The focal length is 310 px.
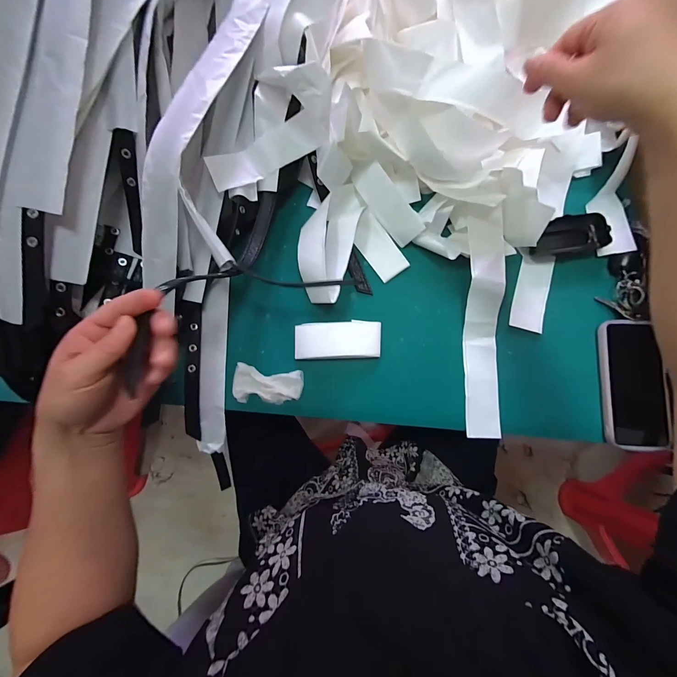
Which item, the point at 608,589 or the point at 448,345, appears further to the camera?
the point at 448,345

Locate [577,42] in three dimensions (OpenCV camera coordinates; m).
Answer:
(0.185, -0.229, 0.238)

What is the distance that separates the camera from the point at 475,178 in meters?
0.436

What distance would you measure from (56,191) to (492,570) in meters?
0.518

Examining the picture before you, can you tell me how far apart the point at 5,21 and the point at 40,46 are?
0.132 ft

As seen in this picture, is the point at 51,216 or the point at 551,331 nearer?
the point at 51,216

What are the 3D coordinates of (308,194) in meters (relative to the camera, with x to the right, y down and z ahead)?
(-0.046, -0.222, 0.473)

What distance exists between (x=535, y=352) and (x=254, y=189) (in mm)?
452

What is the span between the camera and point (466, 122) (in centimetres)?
37.4

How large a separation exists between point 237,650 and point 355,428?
848mm

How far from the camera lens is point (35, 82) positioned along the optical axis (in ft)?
1.039

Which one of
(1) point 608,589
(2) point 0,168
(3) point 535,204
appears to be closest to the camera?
(1) point 608,589

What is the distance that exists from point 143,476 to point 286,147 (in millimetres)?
1254

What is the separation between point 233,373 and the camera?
1.417 feet

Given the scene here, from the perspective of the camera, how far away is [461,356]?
43.2cm

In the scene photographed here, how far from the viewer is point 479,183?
43.8 centimetres

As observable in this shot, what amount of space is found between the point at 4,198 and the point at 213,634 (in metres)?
0.445

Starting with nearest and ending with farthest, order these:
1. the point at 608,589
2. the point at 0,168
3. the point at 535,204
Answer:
1. the point at 608,589
2. the point at 0,168
3. the point at 535,204

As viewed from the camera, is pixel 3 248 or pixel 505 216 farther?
pixel 505 216

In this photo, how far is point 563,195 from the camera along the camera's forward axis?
0.469 metres

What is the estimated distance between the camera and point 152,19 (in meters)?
0.359

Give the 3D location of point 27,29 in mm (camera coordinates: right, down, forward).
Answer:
(-316, -315, 313)

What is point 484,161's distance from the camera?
0.422 m
